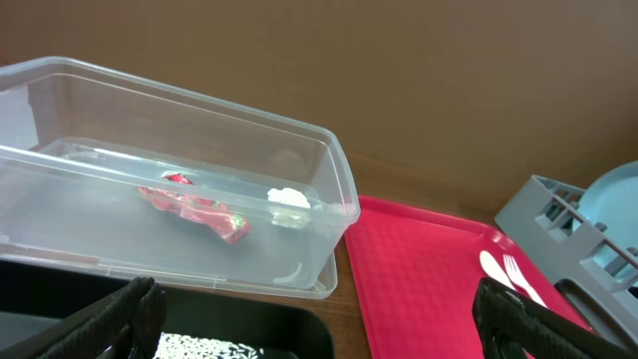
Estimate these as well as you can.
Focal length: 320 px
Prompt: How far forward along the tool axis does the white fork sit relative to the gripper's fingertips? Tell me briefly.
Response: 27 cm ahead.

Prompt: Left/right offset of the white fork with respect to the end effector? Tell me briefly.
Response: Just about 27 cm right.

